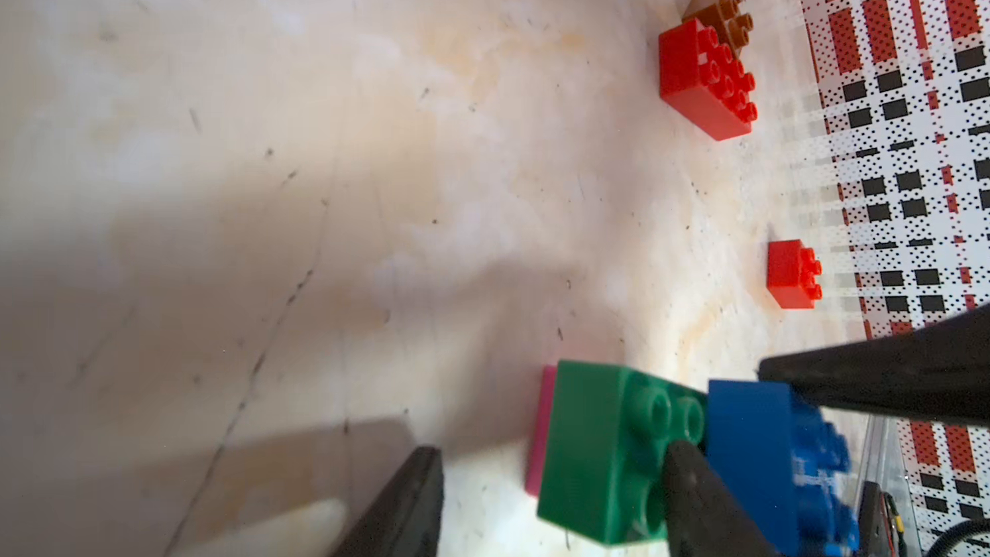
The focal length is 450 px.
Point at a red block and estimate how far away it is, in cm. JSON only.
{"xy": [708, 87], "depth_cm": 20.2}
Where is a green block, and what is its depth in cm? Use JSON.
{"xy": [619, 412], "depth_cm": 9.6}
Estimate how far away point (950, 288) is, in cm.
51.8
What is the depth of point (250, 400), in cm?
7.8
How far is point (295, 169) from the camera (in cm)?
8.7
